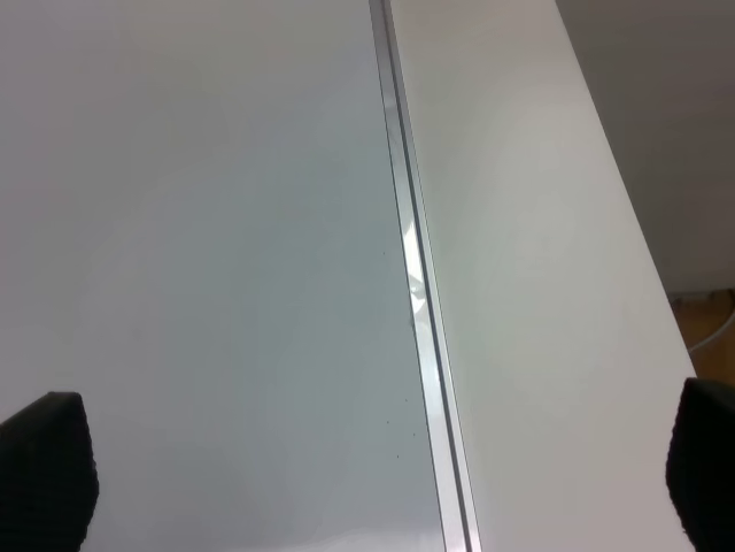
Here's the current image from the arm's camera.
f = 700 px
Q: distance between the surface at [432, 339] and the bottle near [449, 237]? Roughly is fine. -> I can't see the bottle here.
